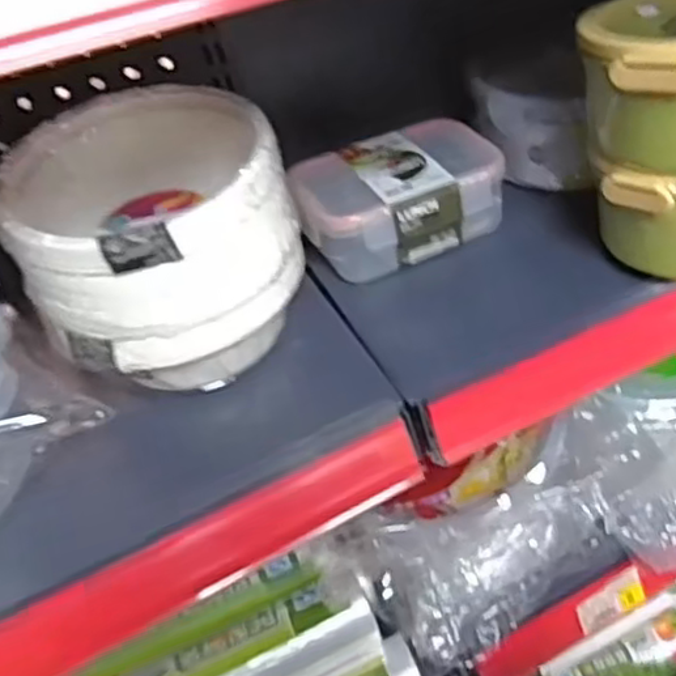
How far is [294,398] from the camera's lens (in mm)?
535

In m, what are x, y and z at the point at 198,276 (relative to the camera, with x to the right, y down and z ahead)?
(-0.071, -0.036, 0.454)

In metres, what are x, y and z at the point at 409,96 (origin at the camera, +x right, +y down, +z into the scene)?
(0.071, -0.228, 0.739)

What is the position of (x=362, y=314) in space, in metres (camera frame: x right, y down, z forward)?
(0.023, -0.020, 0.618)

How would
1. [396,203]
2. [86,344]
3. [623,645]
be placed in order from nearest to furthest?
[86,344] < [396,203] < [623,645]

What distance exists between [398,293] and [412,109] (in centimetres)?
22.0

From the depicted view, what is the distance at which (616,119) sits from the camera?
18.84 inches

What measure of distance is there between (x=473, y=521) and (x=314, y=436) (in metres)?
0.202

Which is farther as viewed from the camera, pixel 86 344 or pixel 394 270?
pixel 394 270

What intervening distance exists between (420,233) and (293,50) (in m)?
0.257

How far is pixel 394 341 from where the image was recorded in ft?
1.971

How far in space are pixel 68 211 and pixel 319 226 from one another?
15.8 centimetres

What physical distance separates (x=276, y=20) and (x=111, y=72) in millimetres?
170

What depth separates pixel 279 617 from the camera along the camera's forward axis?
2.096ft

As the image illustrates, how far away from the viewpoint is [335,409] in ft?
1.694

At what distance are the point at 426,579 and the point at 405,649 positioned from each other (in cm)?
5.3

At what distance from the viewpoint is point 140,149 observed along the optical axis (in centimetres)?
52.8

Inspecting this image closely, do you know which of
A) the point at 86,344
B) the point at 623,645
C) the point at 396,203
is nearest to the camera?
the point at 86,344

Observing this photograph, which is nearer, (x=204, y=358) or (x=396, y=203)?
(x=204, y=358)

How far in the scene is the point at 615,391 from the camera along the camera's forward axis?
25.98 inches

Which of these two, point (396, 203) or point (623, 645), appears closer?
point (396, 203)

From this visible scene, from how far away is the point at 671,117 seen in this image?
0.443 meters

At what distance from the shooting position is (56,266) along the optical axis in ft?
1.491
